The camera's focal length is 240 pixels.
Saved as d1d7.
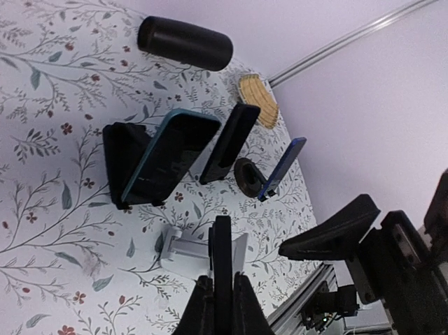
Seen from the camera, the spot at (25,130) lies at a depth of 221 millimeters.
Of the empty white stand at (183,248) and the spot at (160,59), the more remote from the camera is the spot at (160,59).
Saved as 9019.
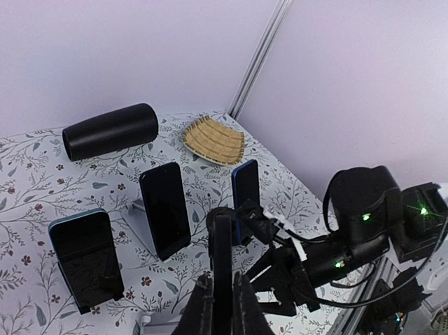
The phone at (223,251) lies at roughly 99 millimeters from the camera.
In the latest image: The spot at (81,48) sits 409 millimeters from the camera.
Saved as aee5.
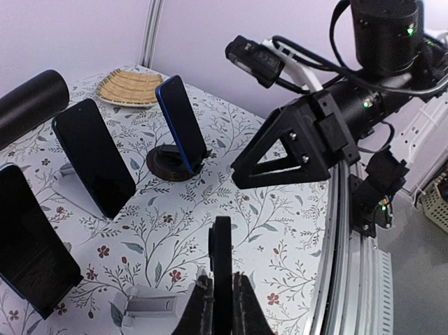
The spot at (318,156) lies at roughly 176 millimeters from the camera.
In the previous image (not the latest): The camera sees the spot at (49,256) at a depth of 286 millimeters.
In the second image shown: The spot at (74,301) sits 256 millimeters from the camera.
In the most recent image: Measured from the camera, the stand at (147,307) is 221 millimeters away.
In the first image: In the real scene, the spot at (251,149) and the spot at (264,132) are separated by 118 millimeters, point to point.
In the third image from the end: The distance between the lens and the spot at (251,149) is 591 millimeters.
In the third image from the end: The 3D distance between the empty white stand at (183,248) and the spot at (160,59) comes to 374 millimeters.
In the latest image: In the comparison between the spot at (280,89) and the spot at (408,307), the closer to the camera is the spot at (408,307).
